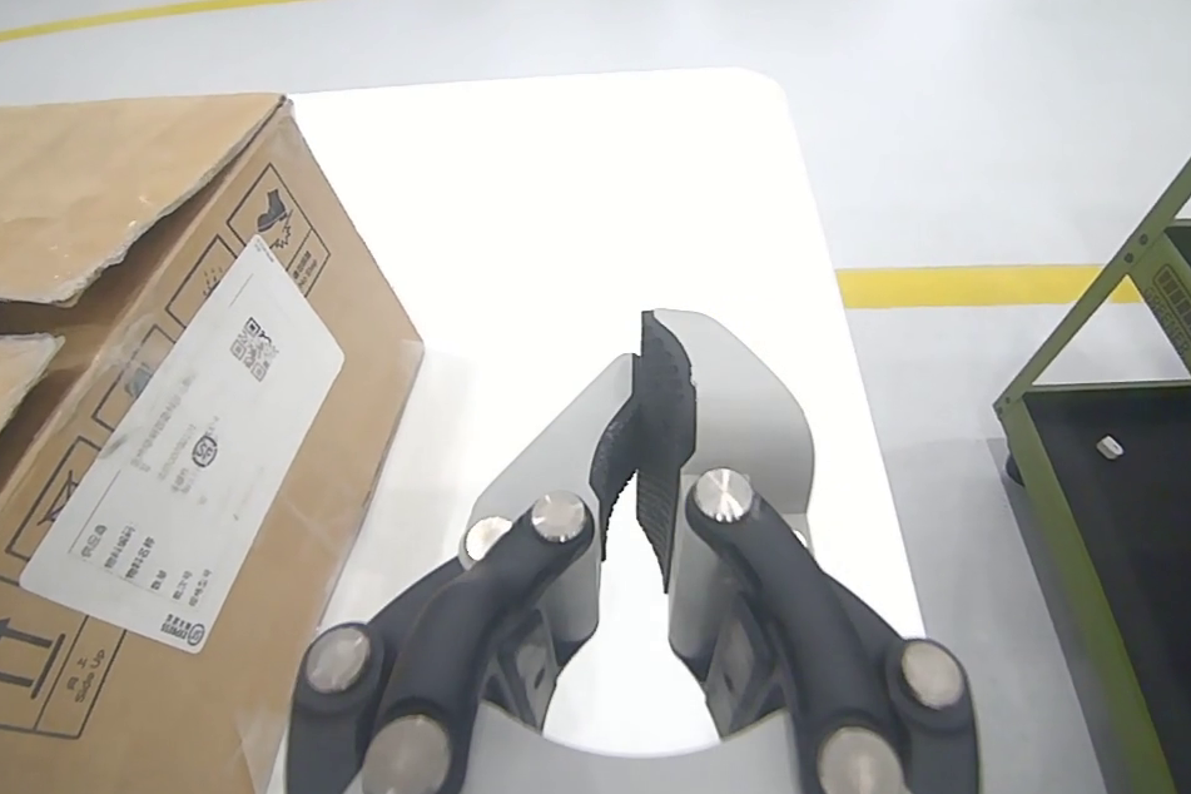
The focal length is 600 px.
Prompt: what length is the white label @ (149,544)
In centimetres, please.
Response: 12.8 cm

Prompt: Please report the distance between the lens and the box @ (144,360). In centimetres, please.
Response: 17.5 cm

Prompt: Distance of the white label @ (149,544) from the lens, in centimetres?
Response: 17.7 cm

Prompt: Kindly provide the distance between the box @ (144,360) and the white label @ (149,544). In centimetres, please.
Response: 5.5 cm

